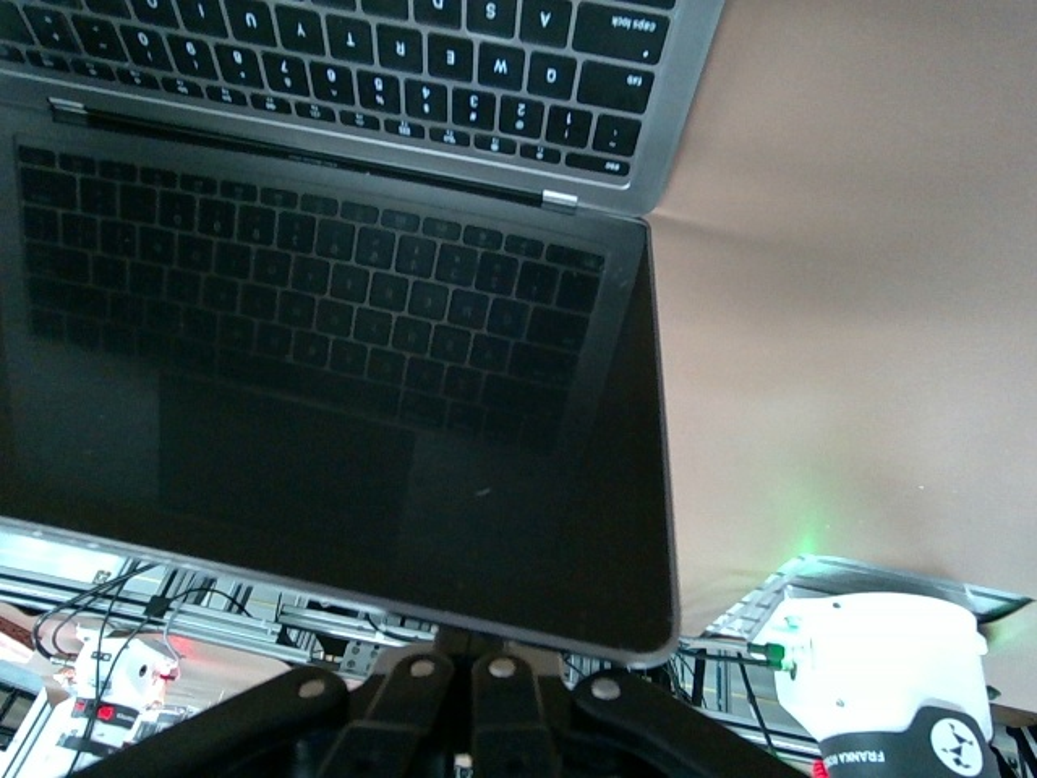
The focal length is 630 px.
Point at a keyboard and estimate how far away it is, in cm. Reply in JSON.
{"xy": [433, 323], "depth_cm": 21.4}
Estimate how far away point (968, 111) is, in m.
0.225
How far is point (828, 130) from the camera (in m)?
0.239
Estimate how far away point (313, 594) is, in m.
0.143
